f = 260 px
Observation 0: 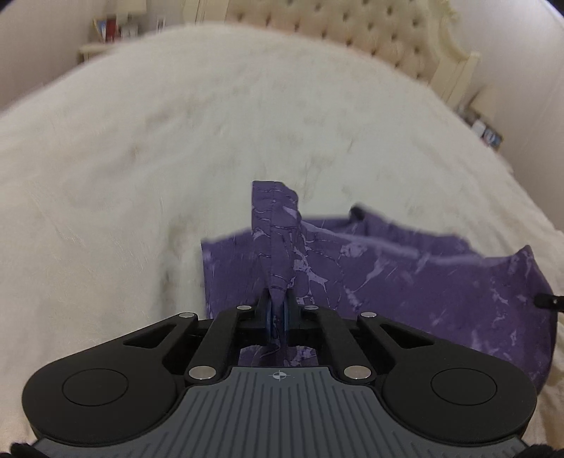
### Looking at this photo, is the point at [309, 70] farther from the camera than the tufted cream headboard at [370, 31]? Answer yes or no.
no

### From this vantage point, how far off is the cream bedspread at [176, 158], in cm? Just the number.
30.5

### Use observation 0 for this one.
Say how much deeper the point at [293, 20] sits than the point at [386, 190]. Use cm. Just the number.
54.1

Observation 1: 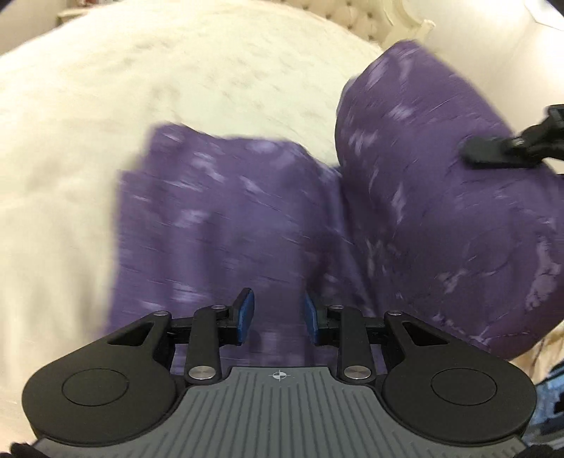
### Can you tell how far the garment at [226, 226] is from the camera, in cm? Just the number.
19.5

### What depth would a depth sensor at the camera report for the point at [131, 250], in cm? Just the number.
16.7

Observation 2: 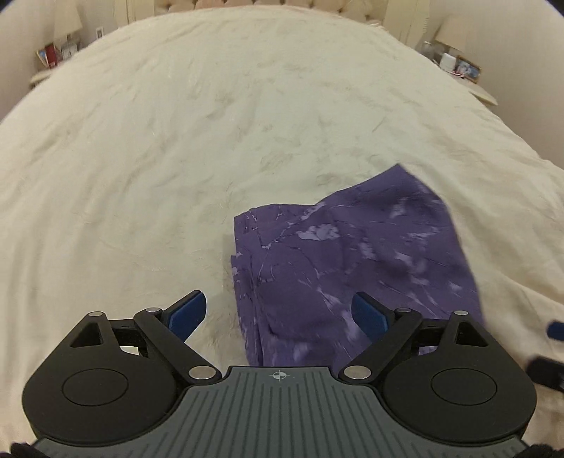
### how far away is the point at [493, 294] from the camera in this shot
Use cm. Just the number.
23.5

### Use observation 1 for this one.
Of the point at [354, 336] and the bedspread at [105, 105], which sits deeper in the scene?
bedspread at [105, 105]

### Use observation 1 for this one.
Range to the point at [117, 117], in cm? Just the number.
25.3

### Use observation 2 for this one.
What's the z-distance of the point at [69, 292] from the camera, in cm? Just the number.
19.6

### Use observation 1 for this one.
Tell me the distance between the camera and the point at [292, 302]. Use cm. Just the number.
18.5

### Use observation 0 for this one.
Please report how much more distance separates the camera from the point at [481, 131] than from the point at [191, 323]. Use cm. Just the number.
115.3

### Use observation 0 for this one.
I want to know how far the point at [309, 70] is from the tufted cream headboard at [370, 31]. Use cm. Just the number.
69.3

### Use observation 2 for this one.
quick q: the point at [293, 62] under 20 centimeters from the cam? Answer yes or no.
no

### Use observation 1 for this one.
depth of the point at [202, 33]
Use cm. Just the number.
52.3

